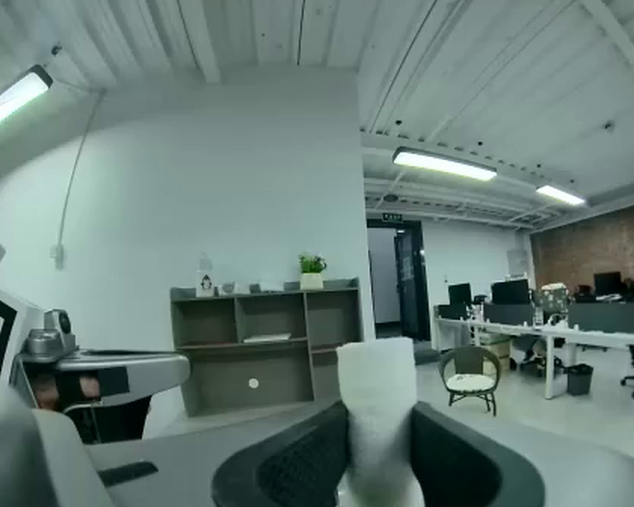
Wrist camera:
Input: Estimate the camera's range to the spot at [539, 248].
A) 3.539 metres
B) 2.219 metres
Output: A)
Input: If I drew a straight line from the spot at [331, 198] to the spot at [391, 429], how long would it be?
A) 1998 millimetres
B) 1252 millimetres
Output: B)
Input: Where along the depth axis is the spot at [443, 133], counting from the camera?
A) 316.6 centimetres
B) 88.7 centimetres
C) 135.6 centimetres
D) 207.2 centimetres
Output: D)
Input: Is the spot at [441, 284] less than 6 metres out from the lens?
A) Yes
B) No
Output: A)
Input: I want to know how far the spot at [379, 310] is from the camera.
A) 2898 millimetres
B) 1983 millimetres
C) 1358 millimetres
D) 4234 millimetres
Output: D)
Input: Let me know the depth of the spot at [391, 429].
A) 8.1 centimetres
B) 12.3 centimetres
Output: A)
